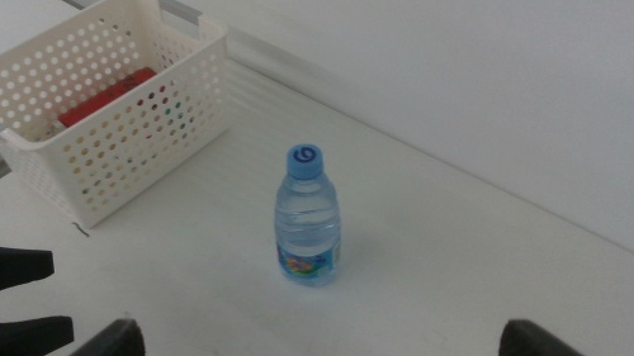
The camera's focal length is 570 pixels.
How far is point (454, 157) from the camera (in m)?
0.699
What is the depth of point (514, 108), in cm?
60.0
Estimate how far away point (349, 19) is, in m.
0.675
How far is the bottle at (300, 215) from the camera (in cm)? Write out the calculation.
Physical size ≈ 5.8 cm
Edges: (275, 215), (339, 215)
Size in the image = 339 − 275 = 64 px
Depth = focal length × physical size ÷ size in the image = 570 × 5.8 ÷ 64 = 51.7 cm
